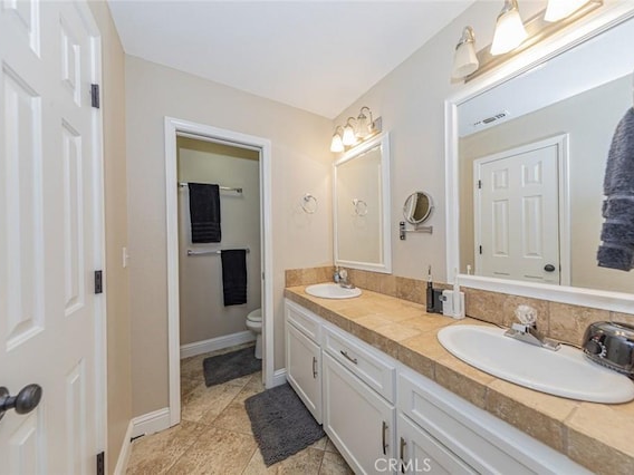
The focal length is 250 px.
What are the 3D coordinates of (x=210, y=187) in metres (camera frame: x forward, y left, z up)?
(2.75, 1.16, 0.54)

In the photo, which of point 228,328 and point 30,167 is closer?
point 30,167

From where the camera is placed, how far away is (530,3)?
1.05 metres

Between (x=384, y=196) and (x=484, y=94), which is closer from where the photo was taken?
(x=484, y=94)

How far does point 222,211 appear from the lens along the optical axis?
2.95 m

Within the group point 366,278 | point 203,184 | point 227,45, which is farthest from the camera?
point 203,184

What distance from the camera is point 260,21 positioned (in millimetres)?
1385

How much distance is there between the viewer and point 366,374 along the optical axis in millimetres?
1177

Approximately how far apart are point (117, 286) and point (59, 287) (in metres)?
0.63

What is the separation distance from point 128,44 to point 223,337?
8.89ft

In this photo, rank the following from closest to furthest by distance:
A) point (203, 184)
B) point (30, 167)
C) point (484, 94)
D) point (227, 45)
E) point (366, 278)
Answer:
1. point (30, 167)
2. point (484, 94)
3. point (227, 45)
4. point (366, 278)
5. point (203, 184)

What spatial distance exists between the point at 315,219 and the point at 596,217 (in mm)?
1772

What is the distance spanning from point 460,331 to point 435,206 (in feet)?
2.36

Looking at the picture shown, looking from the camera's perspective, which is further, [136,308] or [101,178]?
[136,308]

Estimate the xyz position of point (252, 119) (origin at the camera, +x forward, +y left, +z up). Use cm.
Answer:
(205, 52, 96)

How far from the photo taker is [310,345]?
5.52ft

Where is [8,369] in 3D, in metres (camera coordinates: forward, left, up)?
(0.55, 0.66, -0.28)

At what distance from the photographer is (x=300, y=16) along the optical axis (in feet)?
4.41

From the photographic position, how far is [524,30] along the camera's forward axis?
102 cm

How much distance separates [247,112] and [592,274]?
7.43 ft

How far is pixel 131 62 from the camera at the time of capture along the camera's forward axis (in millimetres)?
1624

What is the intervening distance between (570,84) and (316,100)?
5.43 feet

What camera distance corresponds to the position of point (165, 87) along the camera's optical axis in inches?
68.1
